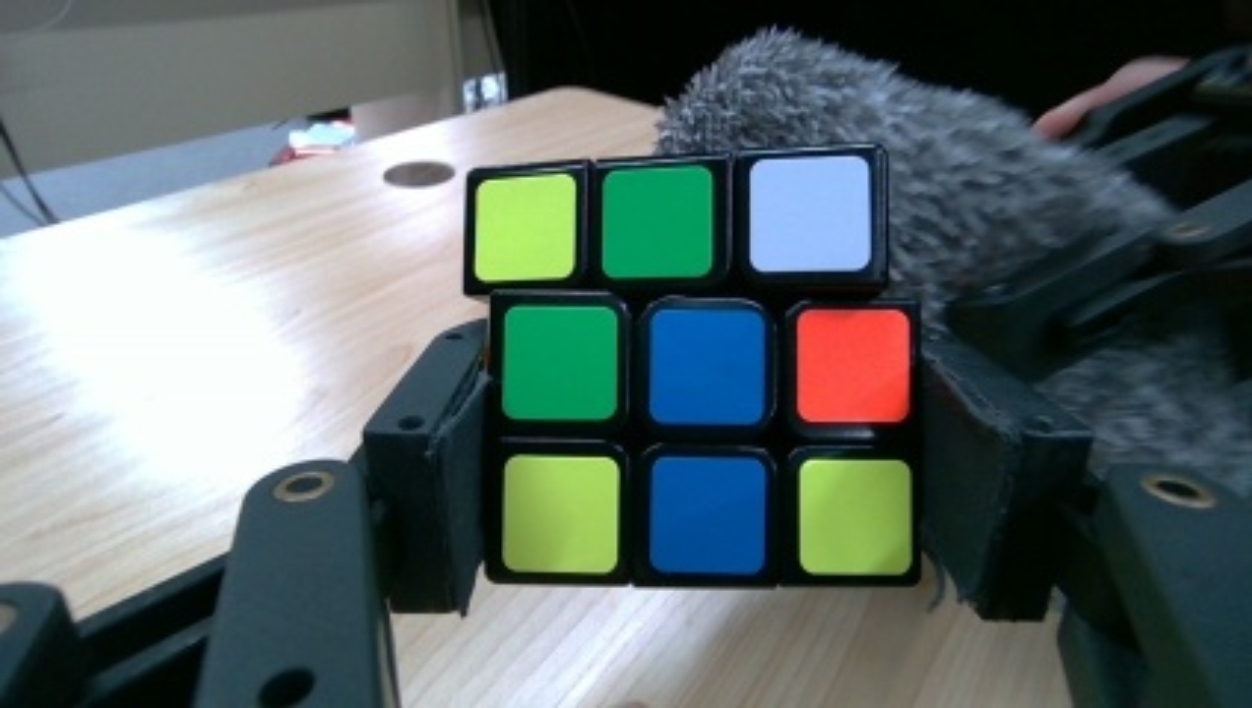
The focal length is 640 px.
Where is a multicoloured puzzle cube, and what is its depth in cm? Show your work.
Location: (707, 426)
Edge pixels: (687, 159), (698, 586)
Size in the image = √((698 - 687)² + (586 - 159)²) = 427 px
Actual size ≈ 5.9 cm
Distance = focal length × actual size / size in the image = 640 × 5.9 / 427 = 8.8 cm
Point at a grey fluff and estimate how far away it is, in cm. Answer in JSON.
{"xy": [1002, 193], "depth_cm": 12.1}
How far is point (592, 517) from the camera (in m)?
0.09
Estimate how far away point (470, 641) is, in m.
0.18
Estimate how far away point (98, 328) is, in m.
0.29
